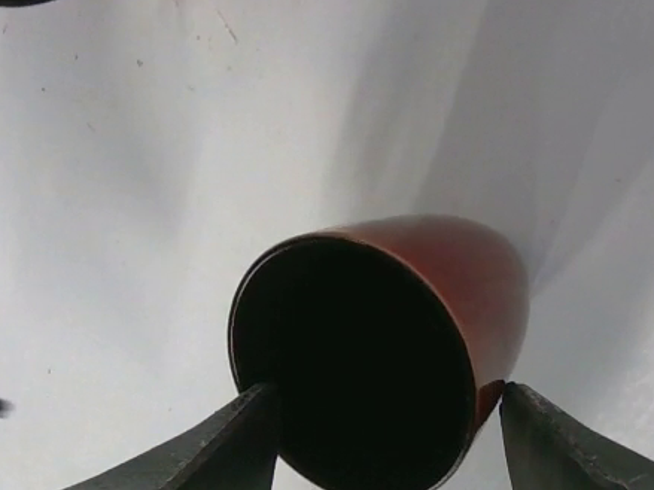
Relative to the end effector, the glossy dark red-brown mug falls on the left.
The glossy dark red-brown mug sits 17.8 cm from the camera.
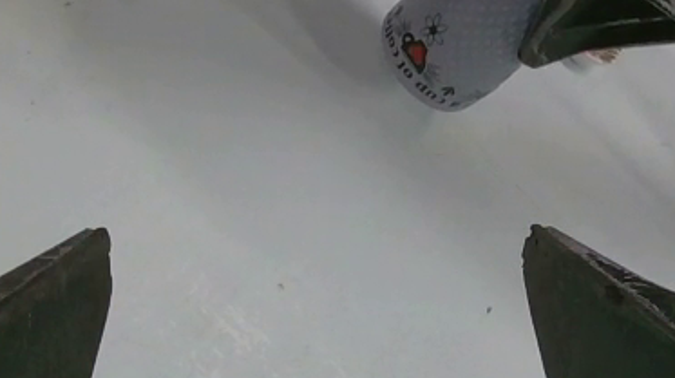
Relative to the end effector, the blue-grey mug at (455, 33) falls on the right.
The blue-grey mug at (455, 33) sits 34.0 cm from the camera.
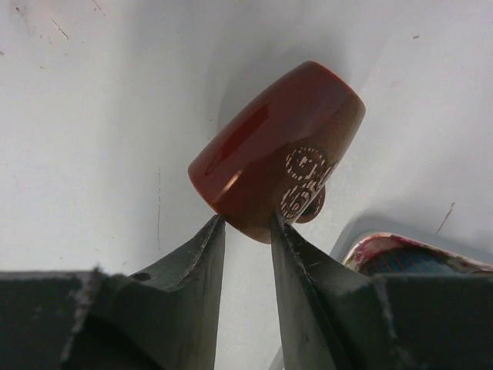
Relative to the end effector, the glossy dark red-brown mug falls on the right.
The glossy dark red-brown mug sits 13.6 cm from the camera.
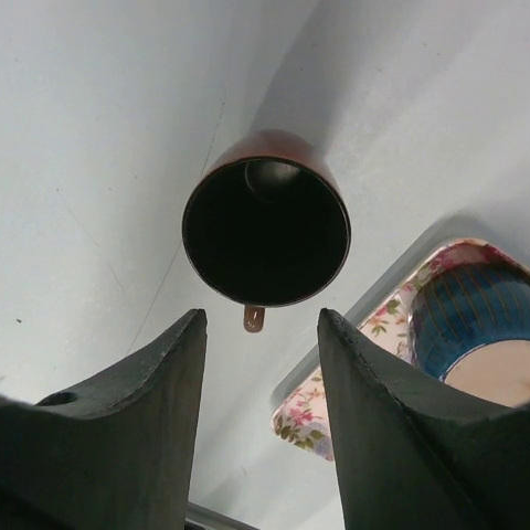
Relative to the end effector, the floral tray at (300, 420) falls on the right.
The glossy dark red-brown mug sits 23.4 cm from the camera.
